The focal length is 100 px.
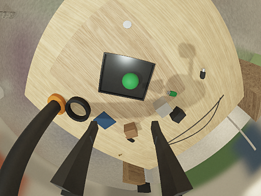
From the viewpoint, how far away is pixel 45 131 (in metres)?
1.753

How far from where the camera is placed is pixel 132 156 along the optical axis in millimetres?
530

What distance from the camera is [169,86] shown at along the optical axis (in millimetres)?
335

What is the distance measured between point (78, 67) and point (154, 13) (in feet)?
0.941

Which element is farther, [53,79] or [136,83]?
[53,79]

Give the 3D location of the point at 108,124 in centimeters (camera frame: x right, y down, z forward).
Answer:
(-8.7, 10.5, 39.9)

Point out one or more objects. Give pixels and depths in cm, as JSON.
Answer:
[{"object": "coin", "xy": [127, 24], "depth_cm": 24.0}, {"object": "USB stick", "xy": [172, 93], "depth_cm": 33.6}, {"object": "block", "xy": [162, 107], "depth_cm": 31.8}, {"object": "ball", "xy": [130, 80], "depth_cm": 27.1}, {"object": "tile", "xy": [104, 120], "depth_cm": 39.0}, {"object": "tray", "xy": [117, 71], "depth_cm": 30.4}]

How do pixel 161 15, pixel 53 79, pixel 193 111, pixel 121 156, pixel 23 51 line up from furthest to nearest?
pixel 23 51 → pixel 121 156 → pixel 193 111 → pixel 53 79 → pixel 161 15

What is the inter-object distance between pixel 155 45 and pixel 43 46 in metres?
0.386

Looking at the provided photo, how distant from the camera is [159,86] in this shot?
0.334 m

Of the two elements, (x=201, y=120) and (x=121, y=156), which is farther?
(x=121, y=156)

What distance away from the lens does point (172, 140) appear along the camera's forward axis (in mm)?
469

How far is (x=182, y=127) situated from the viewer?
0.437 m

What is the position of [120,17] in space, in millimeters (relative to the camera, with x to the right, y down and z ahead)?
(-28, -226, 230)

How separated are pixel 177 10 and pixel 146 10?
0.330 ft

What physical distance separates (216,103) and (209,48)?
0.882 ft

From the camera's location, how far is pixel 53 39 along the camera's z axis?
0.240 meters

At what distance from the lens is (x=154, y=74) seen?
314mm
